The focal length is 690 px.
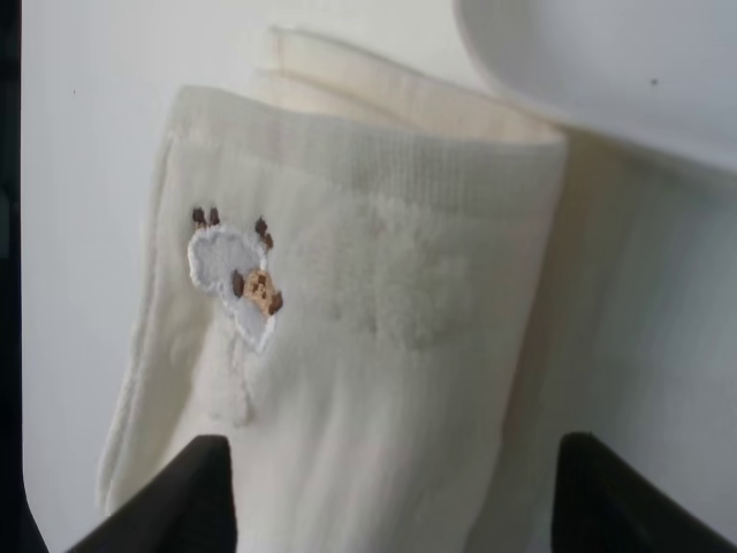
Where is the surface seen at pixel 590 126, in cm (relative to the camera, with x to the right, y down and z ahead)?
(4.4, -3.1, 13.7)

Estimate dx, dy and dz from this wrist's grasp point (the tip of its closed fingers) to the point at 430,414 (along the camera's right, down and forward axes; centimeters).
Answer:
(0.9, -0.3, 2.6)

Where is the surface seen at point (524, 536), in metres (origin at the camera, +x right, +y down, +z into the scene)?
(0.036, 0.057, 0.158)

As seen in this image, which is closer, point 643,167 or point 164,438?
point 643,167

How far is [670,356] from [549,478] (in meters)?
0.040

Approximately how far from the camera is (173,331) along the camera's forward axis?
19.9cm

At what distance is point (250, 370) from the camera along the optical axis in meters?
0.179

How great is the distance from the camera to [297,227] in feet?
0.530

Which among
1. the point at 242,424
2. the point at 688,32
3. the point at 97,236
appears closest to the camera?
the point at 688,32

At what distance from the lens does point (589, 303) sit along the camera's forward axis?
0.468ft

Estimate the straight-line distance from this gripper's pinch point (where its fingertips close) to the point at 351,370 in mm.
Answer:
37

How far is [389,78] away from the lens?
0.179m

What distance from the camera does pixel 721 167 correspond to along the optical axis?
0.119 metres

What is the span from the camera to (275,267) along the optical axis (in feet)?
0.554

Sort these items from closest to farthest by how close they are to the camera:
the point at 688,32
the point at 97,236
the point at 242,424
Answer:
the point at 688,32 → the point at 242,424 → the point at 97,236

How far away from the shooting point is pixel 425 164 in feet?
0.440

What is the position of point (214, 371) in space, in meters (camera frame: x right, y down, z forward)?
(-0.042, 0.025, 0.192)

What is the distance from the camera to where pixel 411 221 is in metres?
0.138

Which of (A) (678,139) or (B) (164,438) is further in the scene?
(B) (164,438)

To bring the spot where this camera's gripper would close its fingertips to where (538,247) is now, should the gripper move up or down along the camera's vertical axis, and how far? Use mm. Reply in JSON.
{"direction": "up", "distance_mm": 38}

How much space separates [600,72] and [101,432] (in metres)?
0.364

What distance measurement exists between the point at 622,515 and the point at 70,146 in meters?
0.399

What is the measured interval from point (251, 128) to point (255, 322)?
4.8 centimetres

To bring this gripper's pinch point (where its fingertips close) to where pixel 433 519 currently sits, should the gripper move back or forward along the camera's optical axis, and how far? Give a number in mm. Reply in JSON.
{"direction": "forward", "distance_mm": 36}

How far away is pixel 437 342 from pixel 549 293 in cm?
2.9

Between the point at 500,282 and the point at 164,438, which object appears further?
the point at 164,438

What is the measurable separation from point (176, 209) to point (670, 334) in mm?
128
